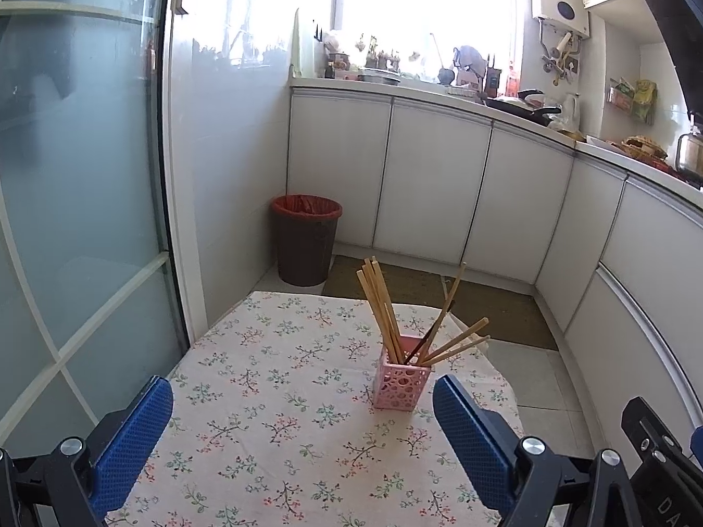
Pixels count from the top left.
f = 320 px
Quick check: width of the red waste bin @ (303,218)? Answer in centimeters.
roughly 21.7 cm

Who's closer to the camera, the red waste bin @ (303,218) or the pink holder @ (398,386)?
the pink holder

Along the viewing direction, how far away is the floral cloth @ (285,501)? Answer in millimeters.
roughly 345 mm

